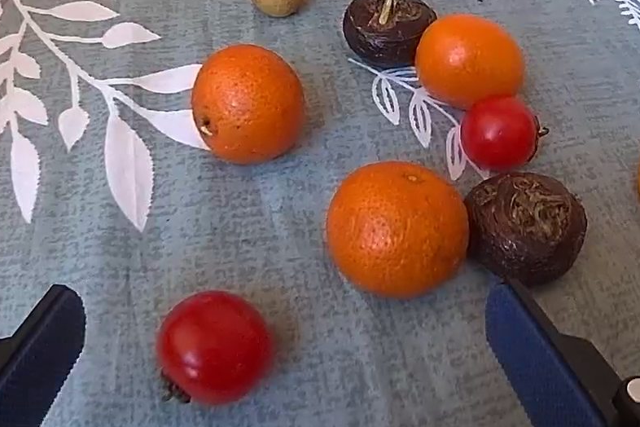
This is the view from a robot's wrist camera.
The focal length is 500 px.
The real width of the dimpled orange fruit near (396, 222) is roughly 3.8 centimetres.
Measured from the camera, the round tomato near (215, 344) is 10.8 centimetres away.
